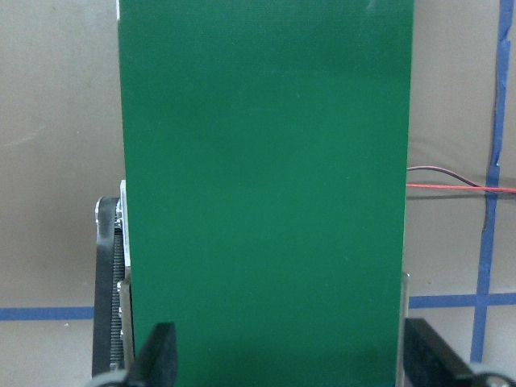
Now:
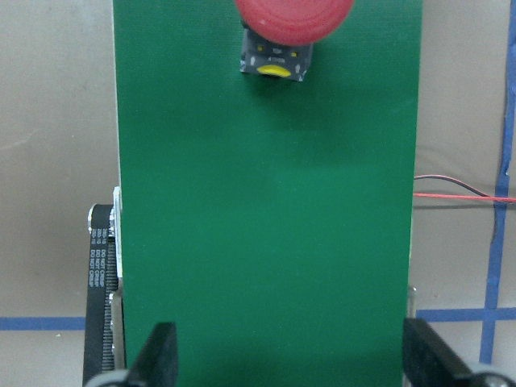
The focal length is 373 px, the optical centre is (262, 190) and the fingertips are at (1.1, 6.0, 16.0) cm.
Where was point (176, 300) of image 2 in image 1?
[181, 291]
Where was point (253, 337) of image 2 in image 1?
[253, 331]
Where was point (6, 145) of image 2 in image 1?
[12, 141]
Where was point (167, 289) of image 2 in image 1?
[172, 280]
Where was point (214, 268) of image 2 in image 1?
[217, 261]
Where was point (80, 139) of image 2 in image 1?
[85, 135]
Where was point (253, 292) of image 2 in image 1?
[254, 285]
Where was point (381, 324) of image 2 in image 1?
[377, 316]
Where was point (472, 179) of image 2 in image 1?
[464, 170]
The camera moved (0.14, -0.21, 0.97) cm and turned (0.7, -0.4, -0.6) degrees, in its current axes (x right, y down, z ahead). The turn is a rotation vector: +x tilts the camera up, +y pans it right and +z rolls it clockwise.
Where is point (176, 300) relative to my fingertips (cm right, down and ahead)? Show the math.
Match in image 1: (181, 291)
Lens distortion: small
With the camera's turn undone = (181, 291) rotated by (-0.7, 0.4, 0.6) degrees = (182, 295)
Parallax in x = 182 - 176 = 6 px, too small to triangulate
Depth ≈ 19.2 cm
Right of the camera = (x - centre x) * depth / focal length = (176 - 262) * 19.2 / 373 = -4.4 cm
Down from the camera = (y - centre y) * depth / focal length = (300 - 190) * 19.2 / 373 = 5.7 cm
Offset = (right, down, depth) - fingertips = (-4.4, 5.7, 19.2) - (1.1, 6.0, 16.0) = (-5.5, -0.3, 3.2) cm
Between the fingers? no
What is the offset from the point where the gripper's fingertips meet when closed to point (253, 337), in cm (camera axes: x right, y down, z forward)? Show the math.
Match in image 1: (253, 331)
Lens distortion: small
With the camera's turn undone = (253, 331) rotated by (-0.7, 0.4, 0.6) degrees = (254, 336)
Parallax in x = 254 - 253 = 1 px, too small to triangulate
Depth ≈ 19.7 cm
Right of the camera = (x - centre x) * depth / focal length = (253 - 262) * 19.7 / 373 = -0.5 cm
Down from the camera = (y - centre y) * depth / focal length = (337 - 190) * 19.7 / 373 = 7.8 cm
Offset = (right, down, depth) - fingertips = (-0.5, 7.8, 19.7) - (1.1, 6.0, 16.0) = (-1.6, 1.8, 3.7) cm
Between the fingers? no
